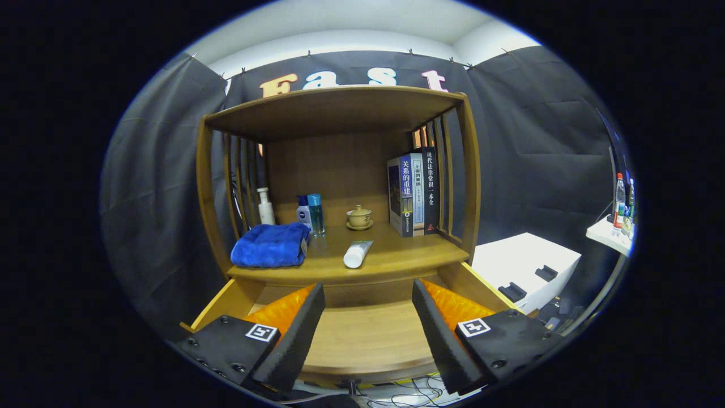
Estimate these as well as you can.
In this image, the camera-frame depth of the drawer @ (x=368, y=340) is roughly 27.7 cm.
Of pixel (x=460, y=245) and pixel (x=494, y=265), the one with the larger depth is pixel (x=494, y=265).
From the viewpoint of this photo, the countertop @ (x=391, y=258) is 39.6 cm away.
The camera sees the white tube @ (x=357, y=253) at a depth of 35.8 cm.
